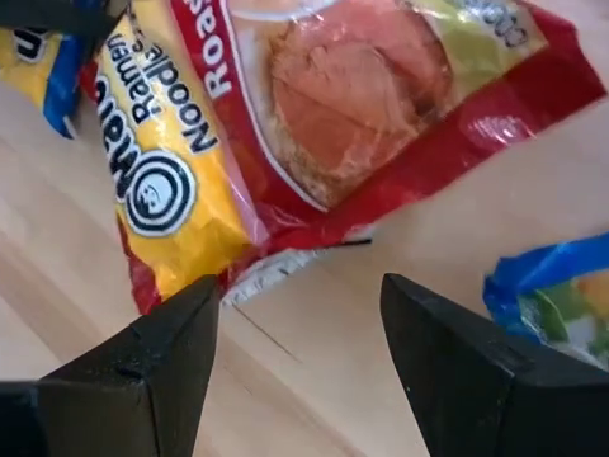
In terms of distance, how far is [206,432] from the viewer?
0.547ft

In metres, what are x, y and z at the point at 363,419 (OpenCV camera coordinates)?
(0.019, 0.063, 0.139)

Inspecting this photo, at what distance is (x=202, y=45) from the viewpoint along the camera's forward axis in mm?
115

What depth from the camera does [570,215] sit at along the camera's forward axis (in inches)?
4.39

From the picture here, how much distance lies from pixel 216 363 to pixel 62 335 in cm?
9.7

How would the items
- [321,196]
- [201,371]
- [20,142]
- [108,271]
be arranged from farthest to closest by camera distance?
[20,142], [108,271], [321,196], [201,371]

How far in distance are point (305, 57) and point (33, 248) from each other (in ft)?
0.597

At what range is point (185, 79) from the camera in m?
0.117

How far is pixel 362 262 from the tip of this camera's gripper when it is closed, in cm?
3.1

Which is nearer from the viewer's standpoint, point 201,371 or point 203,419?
point 201,371

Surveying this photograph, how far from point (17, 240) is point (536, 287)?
238 millimetres

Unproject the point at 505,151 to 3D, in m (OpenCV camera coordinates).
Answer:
(0.054, -0.021, 0.116)

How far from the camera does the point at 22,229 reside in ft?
0.687

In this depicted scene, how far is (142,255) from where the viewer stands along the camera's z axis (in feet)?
0.383

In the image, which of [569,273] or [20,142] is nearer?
[569,273]

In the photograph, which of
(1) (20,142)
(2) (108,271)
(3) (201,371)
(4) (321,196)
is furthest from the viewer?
(1) (20,142)

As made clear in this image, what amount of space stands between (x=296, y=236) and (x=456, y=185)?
0.161 ft

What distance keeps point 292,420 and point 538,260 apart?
9.7 cm

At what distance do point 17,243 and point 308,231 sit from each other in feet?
0.614

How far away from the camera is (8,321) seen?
0.727 feet

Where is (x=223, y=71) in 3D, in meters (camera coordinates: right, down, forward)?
(-0.023, -0.044, 0.113)

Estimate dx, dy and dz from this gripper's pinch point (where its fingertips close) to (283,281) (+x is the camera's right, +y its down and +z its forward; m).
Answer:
(-0.009, 0.001, 0.037)

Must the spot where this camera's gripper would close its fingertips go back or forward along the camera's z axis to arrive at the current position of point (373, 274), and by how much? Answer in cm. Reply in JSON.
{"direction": "forward", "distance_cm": 2.4}

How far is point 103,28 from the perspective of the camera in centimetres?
14.4

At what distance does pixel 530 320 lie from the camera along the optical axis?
3.98 inches

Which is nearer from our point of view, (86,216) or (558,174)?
(558,174)

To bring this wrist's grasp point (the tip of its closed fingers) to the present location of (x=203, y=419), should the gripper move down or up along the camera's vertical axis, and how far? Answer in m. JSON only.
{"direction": "down", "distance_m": 0.060}
